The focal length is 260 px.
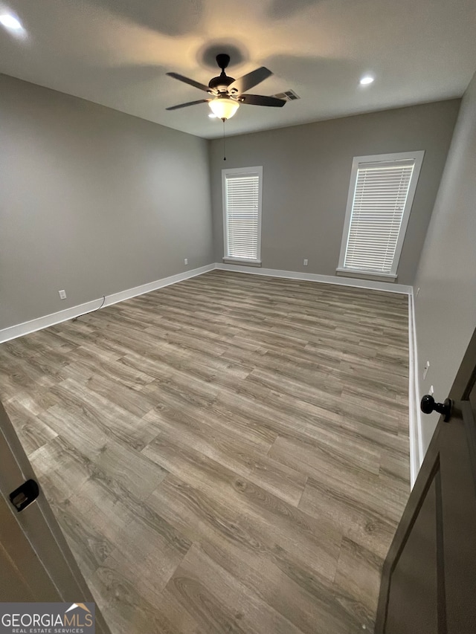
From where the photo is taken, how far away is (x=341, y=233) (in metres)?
4.54

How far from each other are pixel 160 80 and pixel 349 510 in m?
4.00

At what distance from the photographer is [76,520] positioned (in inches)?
50.1

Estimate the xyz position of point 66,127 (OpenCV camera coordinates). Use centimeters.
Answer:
(-208, -230, 310)

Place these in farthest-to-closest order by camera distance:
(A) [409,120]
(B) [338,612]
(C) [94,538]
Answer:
(A) [409,120], (C) [94,538], (B) [338,612]

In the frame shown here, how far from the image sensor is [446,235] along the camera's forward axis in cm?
217

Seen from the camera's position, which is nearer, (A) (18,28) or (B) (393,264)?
(A) (18,28)

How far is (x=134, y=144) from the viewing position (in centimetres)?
386

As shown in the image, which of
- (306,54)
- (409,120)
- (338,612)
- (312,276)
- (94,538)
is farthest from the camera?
(312,276)

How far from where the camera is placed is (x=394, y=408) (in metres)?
1.96

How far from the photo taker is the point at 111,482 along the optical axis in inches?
57.1

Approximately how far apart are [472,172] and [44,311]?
451 centimetres

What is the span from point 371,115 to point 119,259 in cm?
442

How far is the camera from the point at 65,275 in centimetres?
343

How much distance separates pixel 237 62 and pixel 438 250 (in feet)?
8.48

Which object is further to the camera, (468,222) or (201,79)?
(201,79)

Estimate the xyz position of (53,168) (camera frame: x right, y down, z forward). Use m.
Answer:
(-2.24, -1.80, 3.09)

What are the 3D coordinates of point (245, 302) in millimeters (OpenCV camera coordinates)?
(113, -238, 4090)

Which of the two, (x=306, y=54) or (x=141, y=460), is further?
(x=306, y=54)

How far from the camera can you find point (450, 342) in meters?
1.33

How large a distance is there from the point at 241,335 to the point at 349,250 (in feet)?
9.40

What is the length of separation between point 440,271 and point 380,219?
256 cm

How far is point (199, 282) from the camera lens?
5105mm
